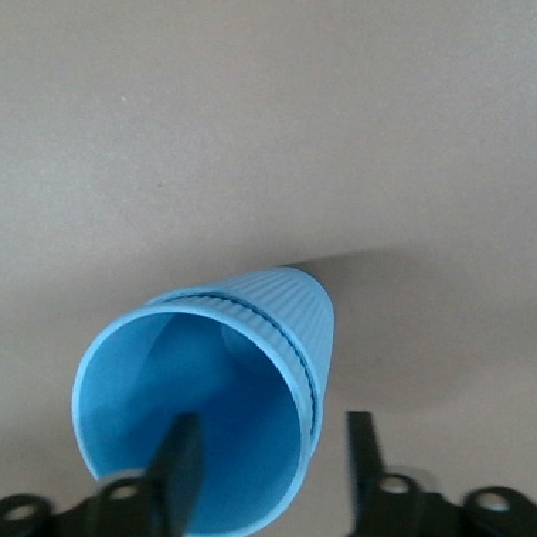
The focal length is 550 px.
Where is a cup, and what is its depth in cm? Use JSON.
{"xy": [234, 350], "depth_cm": 27.4}
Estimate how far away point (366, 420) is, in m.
0.15
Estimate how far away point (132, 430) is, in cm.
19.0
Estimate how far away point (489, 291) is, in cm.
27.4
